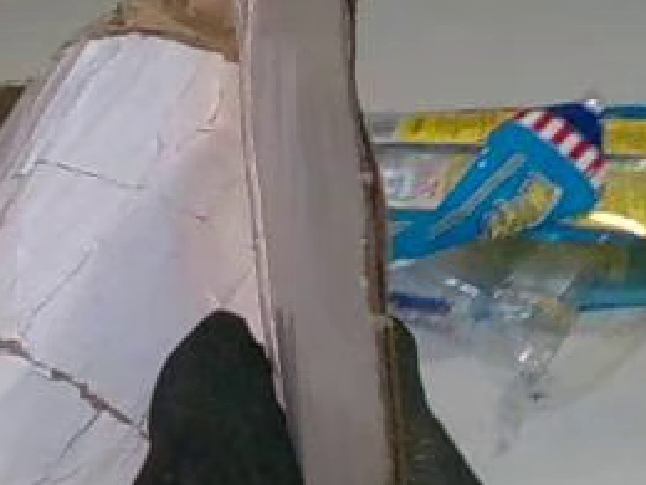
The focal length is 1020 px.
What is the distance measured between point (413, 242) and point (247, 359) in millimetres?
197

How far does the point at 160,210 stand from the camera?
138 mm

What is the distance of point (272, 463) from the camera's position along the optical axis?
0.070 meters

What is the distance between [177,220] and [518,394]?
0.459 feet

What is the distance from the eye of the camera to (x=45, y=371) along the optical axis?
0.411 feet

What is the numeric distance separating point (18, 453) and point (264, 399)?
0.183 feet

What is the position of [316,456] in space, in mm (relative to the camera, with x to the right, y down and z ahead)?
(-1, 15, 71)

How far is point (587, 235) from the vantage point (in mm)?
279

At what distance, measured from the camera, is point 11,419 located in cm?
12.2

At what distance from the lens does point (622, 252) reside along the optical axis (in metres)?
0.278

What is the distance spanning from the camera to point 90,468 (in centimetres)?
11.9

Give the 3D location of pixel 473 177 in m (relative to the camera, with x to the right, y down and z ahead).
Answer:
(0.040, -0.017, 0.286)

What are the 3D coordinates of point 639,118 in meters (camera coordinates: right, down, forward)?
(0.093, -0.037, 0.317)

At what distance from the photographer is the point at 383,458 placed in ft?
0.218

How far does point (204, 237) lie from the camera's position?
134 millimetres
